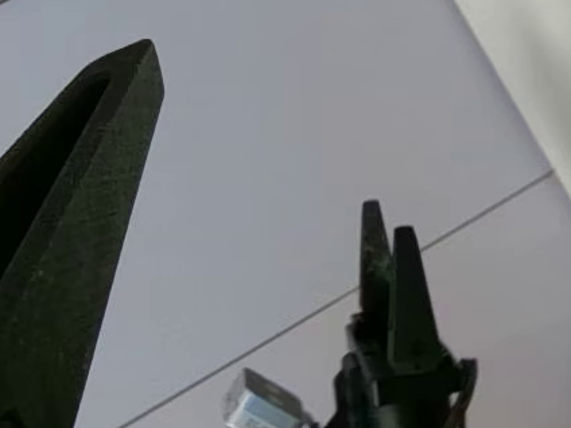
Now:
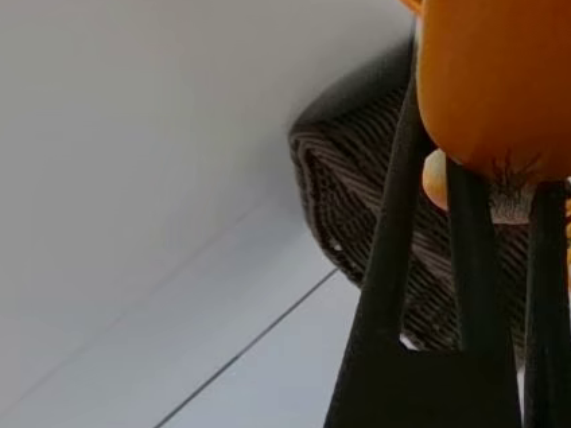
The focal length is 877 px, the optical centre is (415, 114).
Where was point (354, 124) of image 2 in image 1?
out of view
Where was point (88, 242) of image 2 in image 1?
out of view
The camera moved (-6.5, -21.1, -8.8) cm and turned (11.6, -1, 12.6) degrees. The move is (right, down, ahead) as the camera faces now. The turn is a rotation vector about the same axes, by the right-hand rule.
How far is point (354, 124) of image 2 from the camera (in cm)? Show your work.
In image 1: out of view, so can't triangulate
Depth by eye ≈ 53.7 cm
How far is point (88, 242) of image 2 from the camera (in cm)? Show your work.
In image 1: out of view, so can't triangulate
Depth by eye ≈ 46.2 cm
